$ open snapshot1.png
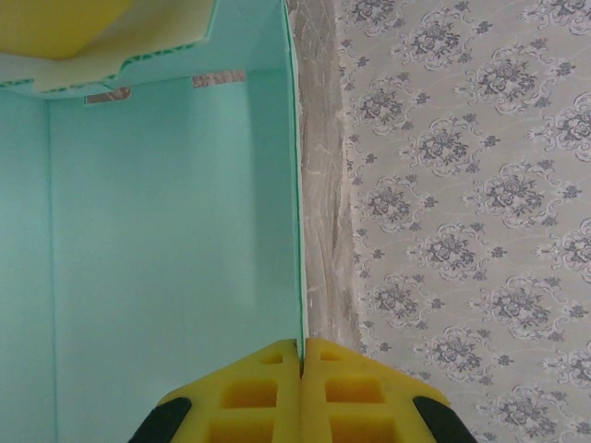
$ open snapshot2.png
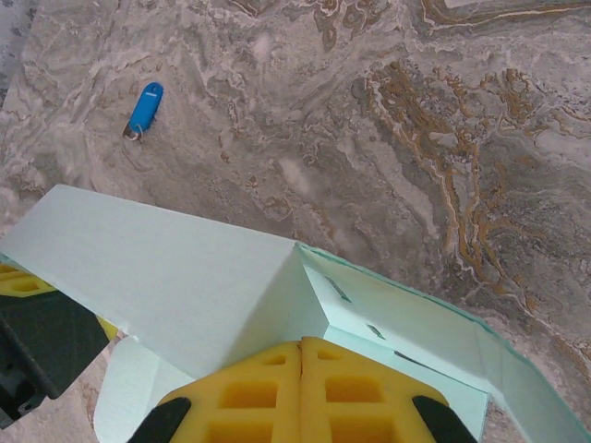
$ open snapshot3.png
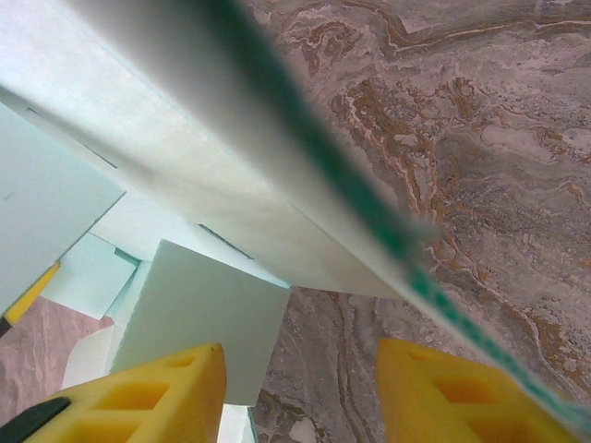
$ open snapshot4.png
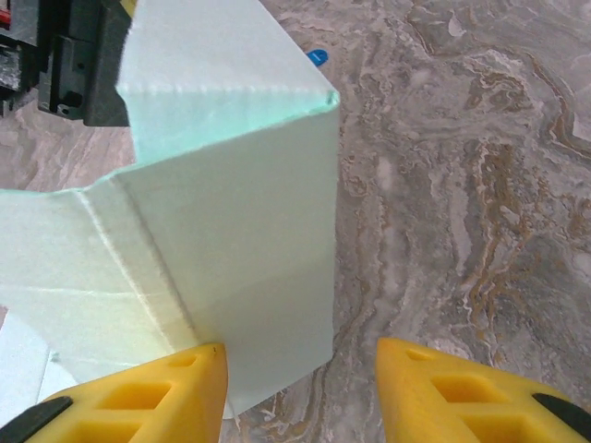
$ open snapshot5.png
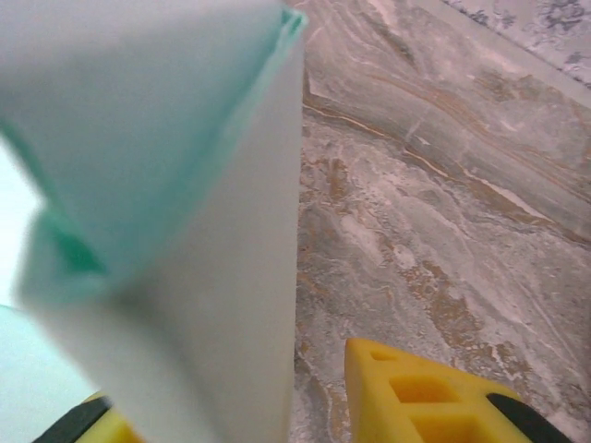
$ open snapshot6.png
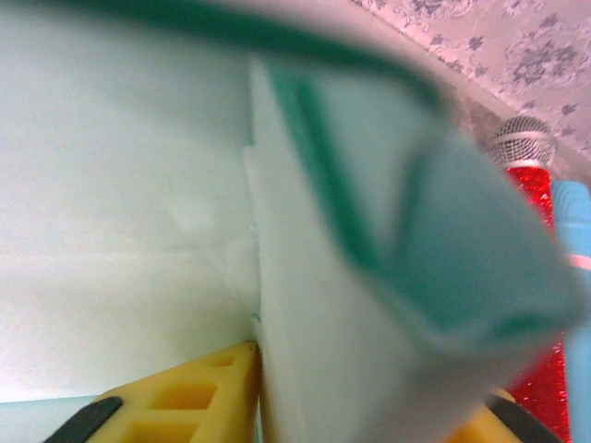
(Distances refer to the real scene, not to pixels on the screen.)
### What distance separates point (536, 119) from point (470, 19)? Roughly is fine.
11 cm

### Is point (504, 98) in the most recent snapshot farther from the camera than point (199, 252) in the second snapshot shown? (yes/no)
yes

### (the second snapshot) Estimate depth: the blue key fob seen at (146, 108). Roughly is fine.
32 cm

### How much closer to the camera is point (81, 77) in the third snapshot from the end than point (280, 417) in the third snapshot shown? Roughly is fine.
7 cm

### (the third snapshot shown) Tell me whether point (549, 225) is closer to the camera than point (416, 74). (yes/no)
yes

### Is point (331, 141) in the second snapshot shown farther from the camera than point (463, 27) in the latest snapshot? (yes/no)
no

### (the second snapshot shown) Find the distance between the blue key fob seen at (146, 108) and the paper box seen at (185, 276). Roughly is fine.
27 cm

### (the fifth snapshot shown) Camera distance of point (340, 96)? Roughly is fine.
27 cm

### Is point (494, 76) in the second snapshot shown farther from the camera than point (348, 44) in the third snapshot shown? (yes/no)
no

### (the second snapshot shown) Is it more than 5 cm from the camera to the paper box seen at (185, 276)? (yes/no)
yes

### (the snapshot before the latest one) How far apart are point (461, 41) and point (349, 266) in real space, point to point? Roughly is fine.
21 cm

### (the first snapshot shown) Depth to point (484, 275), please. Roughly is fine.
38 cm

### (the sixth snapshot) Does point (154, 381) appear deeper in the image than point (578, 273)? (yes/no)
no

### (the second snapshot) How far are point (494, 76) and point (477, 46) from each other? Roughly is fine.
2 cm

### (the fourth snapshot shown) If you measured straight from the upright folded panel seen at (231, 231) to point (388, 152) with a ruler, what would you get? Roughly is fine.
26 cm

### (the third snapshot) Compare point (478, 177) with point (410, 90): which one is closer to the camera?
point (478, 177)

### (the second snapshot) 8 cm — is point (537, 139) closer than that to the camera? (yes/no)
no

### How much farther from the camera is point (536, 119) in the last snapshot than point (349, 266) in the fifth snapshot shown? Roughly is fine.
4 cm

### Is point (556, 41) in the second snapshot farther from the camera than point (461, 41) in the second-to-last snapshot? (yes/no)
no

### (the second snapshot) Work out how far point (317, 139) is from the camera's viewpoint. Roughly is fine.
25 cm

